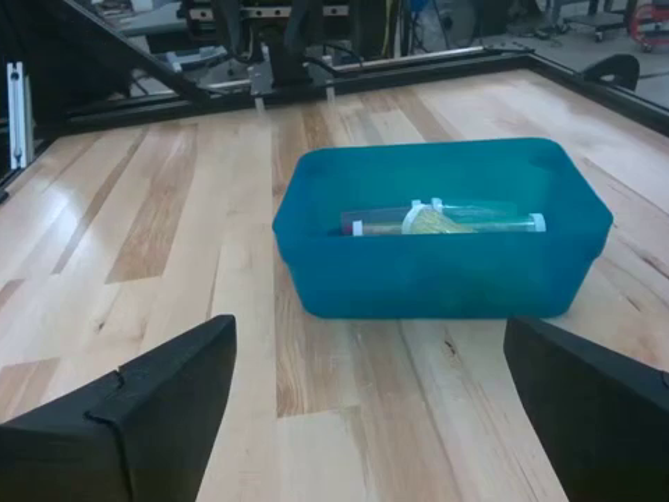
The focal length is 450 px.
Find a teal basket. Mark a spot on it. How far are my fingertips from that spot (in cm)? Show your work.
Where the fingertips would meet: pixel (372, 330), depth ≈ 10.9 cm
Teal basket: pixel (502, 274), depth ≈ 24.9 cm
Forward = object depth - fingertip depth = 24.9 - 10.9 = 14.0 cm
Right of the fingertips ≈ 8.5 cm
Down from the fingertips ≈ -0.7 cm
Total distance = √(forward² + right² + down²) = √(14.0² + 8.5² + (-0.7)²) = 16.4 cm
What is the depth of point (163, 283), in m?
0.35
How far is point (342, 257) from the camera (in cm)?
25.8
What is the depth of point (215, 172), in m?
0.50
